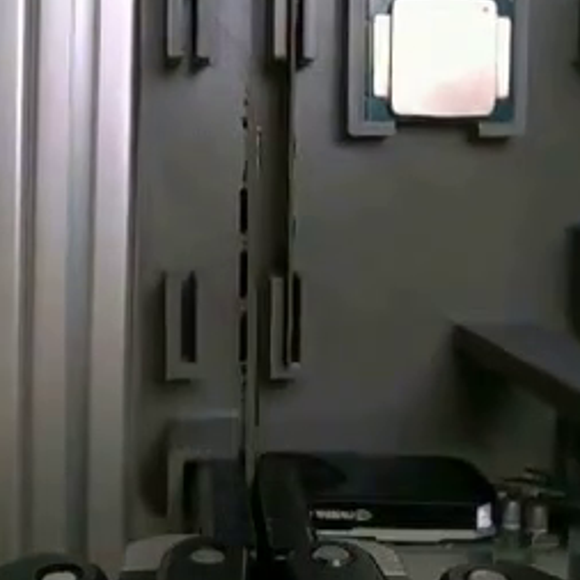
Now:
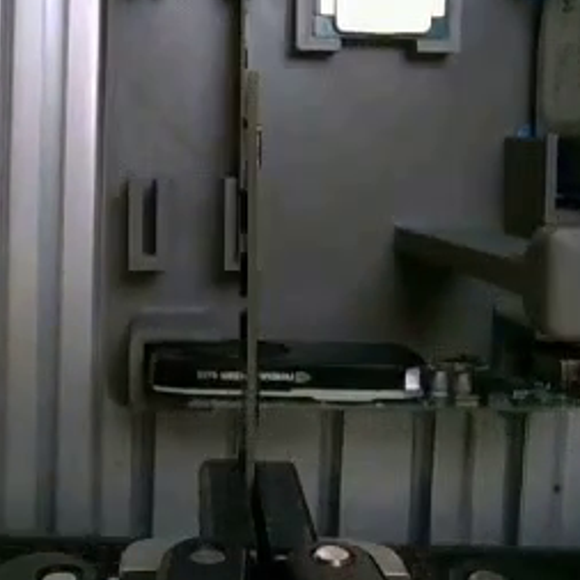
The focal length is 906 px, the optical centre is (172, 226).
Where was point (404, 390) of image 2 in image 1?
[476, 529]
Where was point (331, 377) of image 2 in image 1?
[395, 515]
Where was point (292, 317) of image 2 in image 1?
[340, 424]
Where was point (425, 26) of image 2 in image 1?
[488, 108]
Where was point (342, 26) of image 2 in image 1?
[398, 108]
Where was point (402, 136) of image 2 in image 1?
[460, 224]
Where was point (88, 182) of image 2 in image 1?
[119, 274]
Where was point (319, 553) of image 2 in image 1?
on the gripper
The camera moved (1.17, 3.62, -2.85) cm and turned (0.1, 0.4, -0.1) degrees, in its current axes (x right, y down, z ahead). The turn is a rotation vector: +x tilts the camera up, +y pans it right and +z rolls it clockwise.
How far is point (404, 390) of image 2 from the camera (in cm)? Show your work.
In image 1: (476, 529)
Lens distortion: small
Without the rotation = (476, 529) rotated by (-0.1, -0.4, 0.1) degrees = (469, 531)
Disparity in y = 531 − 390 = 141 px
Pixels from centre = 531 − 226 = 305 px
Depth = (focal length × move down − pixels from centre × move ahead) ÷ disparity = (906 × 3.62 − 305 × (-2.85)) ÷ 141 = (3279.72 − (-869.25)) ÷ 141 = 4148.97 ÷ 141 = 29.4 cm
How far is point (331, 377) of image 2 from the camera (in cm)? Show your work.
In image 1: (395, 515)
Lens distortion: small
Without the rotation = (395, 515) rotated by (-0.1, -0.4, 0.1) degrees = (388, 517)
Disparity in y = 517 − 377 = 140 px
Pixels from centre = 517 − 226 = 291 px
Depth = (focal length × move down − pixels from centre × move ahead) ÷ disparity = (906 × 3.62 − 291 × (-2.85)) ÷ 140 = (3279.72 − (-829.35)) ÷ 140 = 4109.07 ÷ 140 = 29.4 cm
